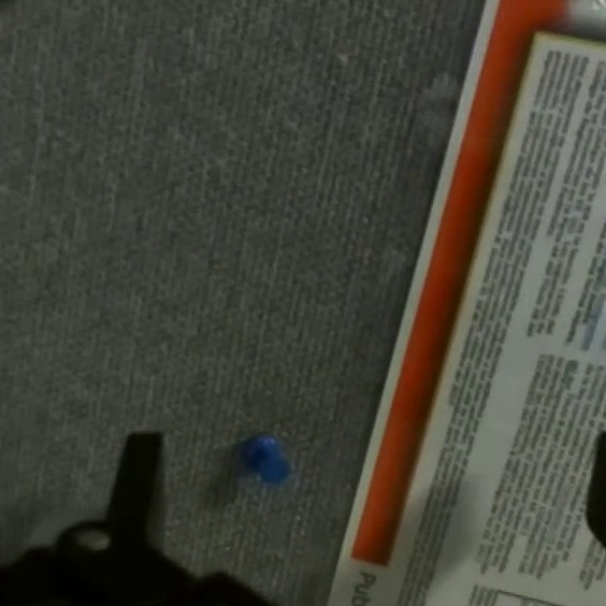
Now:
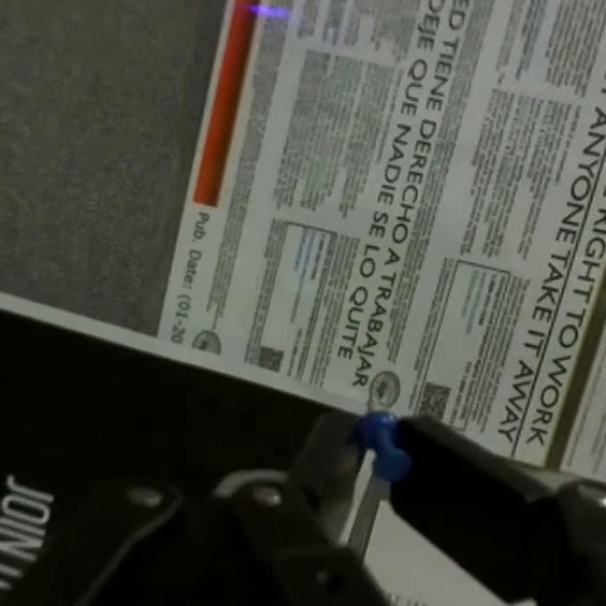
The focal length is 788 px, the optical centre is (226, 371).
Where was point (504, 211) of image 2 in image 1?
out of view
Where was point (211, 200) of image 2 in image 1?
[379, 556]
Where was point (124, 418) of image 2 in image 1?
out of view
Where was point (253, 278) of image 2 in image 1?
out of view
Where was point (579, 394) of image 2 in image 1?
out of view
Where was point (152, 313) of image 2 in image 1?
out of view
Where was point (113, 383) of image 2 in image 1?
out of view
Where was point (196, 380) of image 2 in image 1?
out of view
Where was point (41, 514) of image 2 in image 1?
out of view
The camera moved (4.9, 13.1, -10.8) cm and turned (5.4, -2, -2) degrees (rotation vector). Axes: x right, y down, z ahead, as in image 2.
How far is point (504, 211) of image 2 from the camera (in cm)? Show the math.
In image 1: out of view, so can't triangulate
Depth by eye ≈ 28.0 cm
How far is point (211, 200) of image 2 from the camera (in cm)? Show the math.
In image 1: (379, 556)
Lens distortion: small
Without the rotation = (379, 556) rotated by (-5.4, 2, 2) degrees = (404, 644)
Shift in y = 644 − 200 = 444 px
Pixels from centre = 644 − 371 = 273 px
Depth = (focal length × move down − pixels from centre × move ahead) / shift = (788 × 13.1 − 273 × (-10.8)) / 444 = (10322.8 − (-2948.4)) / 444 = 13271.2 / 444 = 29.9 cm
